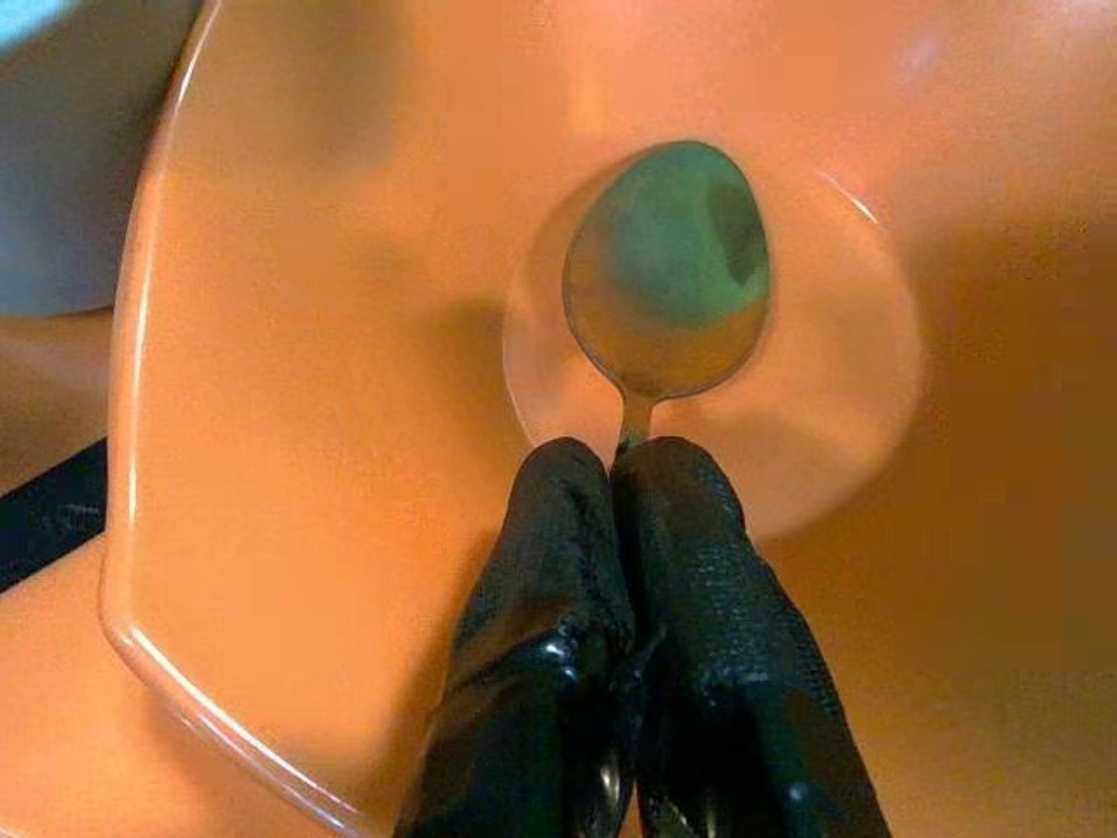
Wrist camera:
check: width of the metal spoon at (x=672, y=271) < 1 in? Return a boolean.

False

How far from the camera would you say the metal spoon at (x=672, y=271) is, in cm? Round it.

Its depth is about 13 cm.

